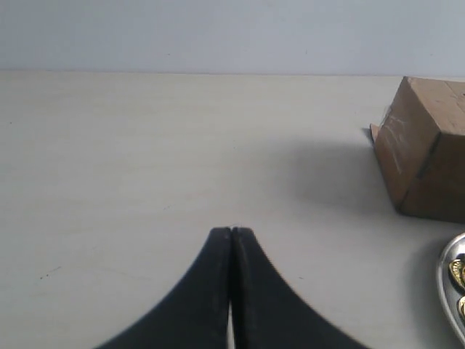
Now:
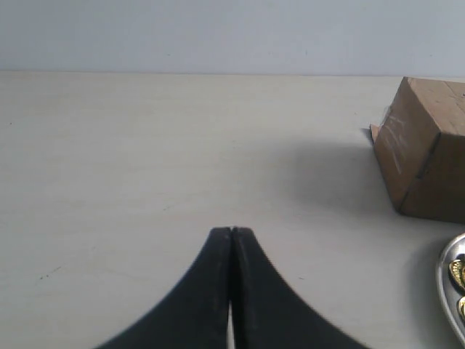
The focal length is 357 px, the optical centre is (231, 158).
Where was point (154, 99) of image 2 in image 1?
[154, 100]
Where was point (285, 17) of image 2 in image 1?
[286, 17]
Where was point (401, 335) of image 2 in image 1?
[401, 335]
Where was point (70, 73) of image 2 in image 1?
[70, 73]
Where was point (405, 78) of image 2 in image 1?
[405, 78]
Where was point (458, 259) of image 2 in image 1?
[458, 258]
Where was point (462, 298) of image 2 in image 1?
[462, 298]
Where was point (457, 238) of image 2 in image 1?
[457, 237]
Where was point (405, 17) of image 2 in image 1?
[405, 16]
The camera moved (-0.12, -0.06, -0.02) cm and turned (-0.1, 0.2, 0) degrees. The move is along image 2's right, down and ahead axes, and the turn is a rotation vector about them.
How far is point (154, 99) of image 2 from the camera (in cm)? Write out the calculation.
Match in image 1: (154, 100)
Lens distortion: small
Without the rotation = (154, 100) rotated by (0.1, -0.2, 0) degrees = (153, 99)
Parallax in x = 153 - 154 = -1 px, too small to triangulate
Depth ≈ 56.2 cm
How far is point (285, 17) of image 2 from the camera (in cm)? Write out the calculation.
Match in image 1: (286, 17)
Lens distortion: small
Without the rotation = (286, 17) rotated by (0.1, -0.2, 0) degrees = (285, 16)
Parallax in y = 16 - 17 = -1 px, too small to triangulate
Depth ≈ 60.7 cm
